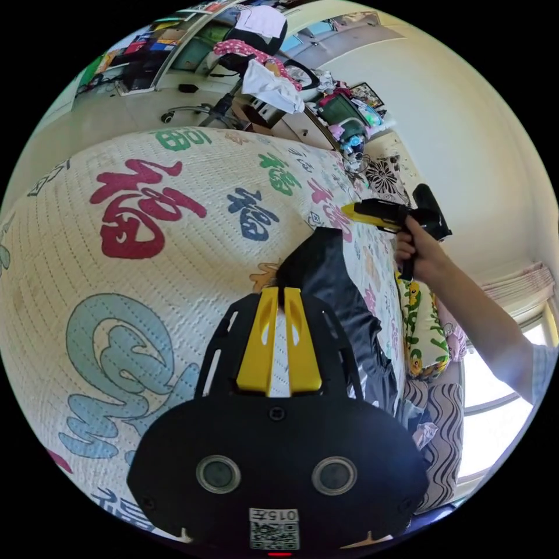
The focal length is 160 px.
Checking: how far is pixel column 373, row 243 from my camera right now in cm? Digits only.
73.3
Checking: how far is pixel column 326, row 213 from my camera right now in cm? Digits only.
37.1
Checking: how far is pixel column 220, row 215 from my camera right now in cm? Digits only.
16.6
